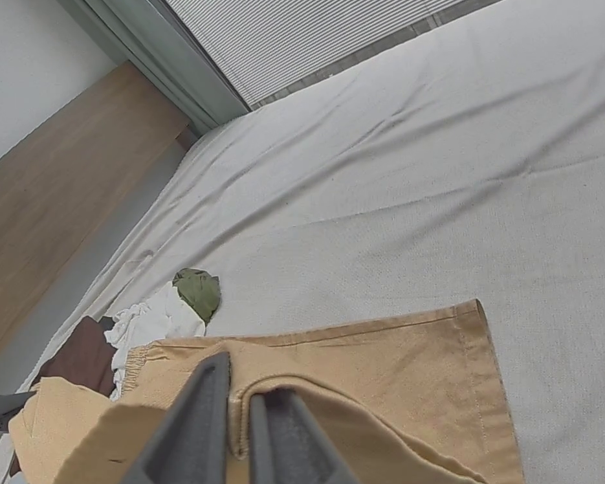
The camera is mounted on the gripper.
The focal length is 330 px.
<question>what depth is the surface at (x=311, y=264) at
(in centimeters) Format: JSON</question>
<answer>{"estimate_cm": 49.8}</answer>
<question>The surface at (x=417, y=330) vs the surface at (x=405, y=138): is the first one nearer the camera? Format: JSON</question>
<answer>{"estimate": true}</answer>
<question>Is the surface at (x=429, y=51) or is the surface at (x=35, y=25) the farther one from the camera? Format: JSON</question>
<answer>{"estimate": "surface at (x=35, y=25)"}</answer>
